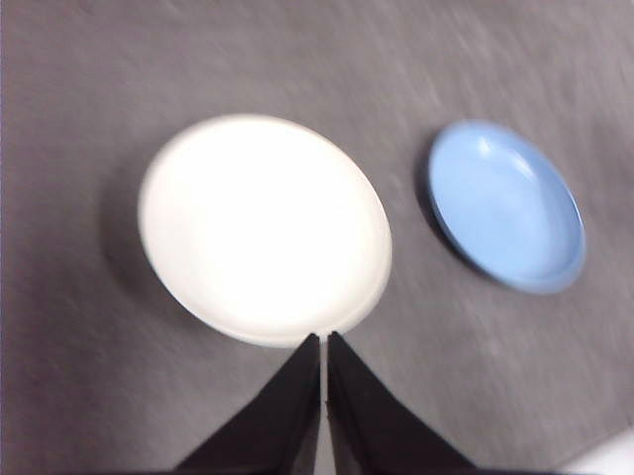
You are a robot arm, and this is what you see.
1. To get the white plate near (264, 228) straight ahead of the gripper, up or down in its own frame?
down
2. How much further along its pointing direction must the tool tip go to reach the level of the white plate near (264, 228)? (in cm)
25.1 cm
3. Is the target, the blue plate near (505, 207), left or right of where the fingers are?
right
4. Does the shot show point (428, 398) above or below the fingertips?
below
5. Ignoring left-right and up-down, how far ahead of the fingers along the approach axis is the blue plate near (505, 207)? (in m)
0.379 m
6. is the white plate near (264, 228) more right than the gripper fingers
no
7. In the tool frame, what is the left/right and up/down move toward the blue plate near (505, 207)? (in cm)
20.1 cm right; 7.3 cm down
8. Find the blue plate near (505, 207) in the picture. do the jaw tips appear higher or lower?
lower
